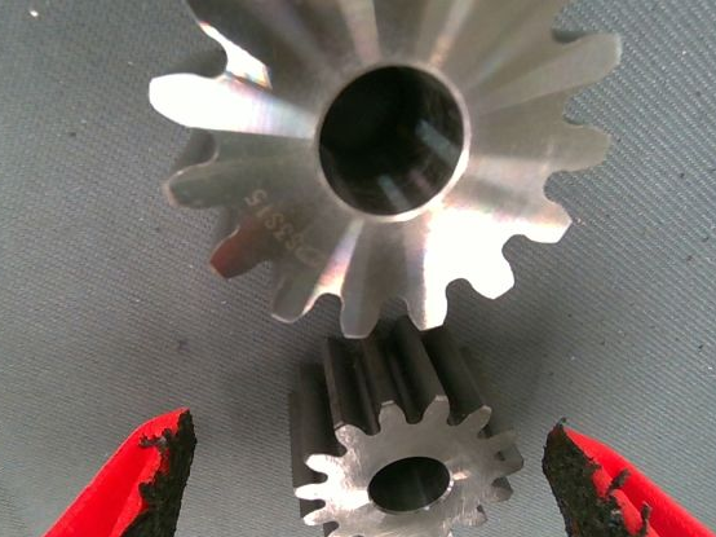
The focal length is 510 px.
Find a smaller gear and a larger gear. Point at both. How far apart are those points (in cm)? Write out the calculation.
Smaller gear: pixel (398, 453), depth ≈ 9.0 cm
Larger gear: pixel (384, 139), depth ≈ 8.2 cm
Offset across the image ≈ 5.3 cm
Depth offset = 9.0 - 8.2 = 0.8 cm
Distance = √(offset across the image² + depth offset²) = √(5.3² + 0.8²) = 5.4 cm
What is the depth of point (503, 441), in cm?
9.1
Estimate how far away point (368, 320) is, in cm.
6.8
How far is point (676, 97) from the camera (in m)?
0.086
